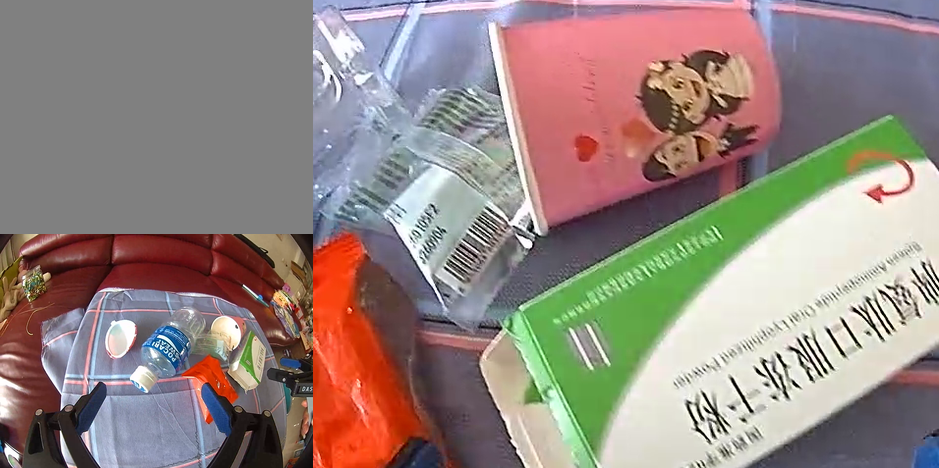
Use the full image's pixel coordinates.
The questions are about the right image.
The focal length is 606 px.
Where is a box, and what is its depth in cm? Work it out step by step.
Location: (749, 322)
Endpoints: (684, 218), (800, 434)
Size in the image = sqrt((800 - 684)**2 + (434 - 218)**2) = 245 px
Real size ~ 7.2 cm
Distance = focal length * real size / size in the image = 606 * 7.2 / 245 = 17.8 cm
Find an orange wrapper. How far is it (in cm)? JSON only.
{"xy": [334, 370], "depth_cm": 17.3}
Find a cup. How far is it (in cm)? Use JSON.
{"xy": [635, 115], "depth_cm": 17.2}
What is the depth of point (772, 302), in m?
0.17
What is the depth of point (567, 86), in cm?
16.3
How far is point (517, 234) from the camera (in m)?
0.19
